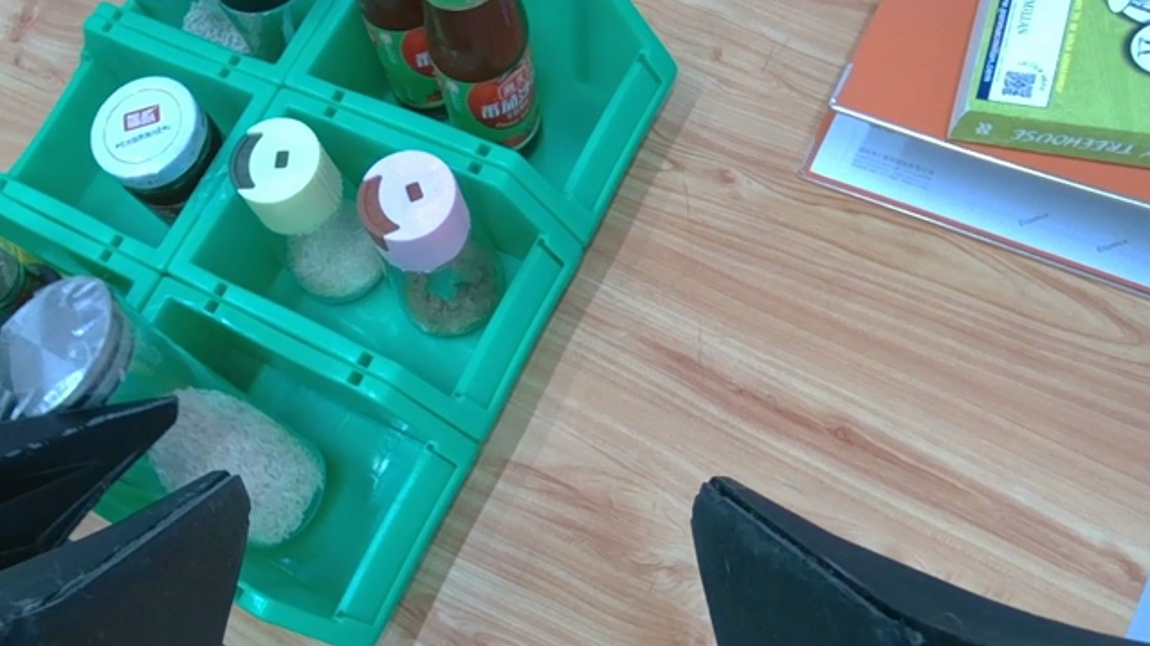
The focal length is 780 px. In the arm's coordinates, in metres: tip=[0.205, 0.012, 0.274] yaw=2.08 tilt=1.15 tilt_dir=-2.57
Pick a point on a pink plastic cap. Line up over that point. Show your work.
Pink plastic cap: at (415, 217)
Going straight down, the gripper lands at: (540, 576)
Offset right in the picture ≈ -0.047 m
Offset up in the picture ≈ 0.152 m
Picture right, in the arm's axes = (cos(yaw), sin(yaw)) = (cos(2.08), sin(2.08)) = (-0.487, 0.873)
Picture up, in the arm's axes = (-sin(yaw), cos(yaw)) = (-0.873, -0.487)
Move = offset right × picture right + offset up × picture up = -0.047 × (-0.487, 0.873) + 0.152 × (-0.873, -0.487) = (-0.110, -0.115) m
New position = tip + move = (0.205, 0.012) + (-0.110, -0.115) = (0.095, -0.103) m
Length of the move = √((-0.110)² + (-0.115)²) = 0.159 m
Lined up already (within 0.02 m)? 0.159 ≥ 0.02, so no
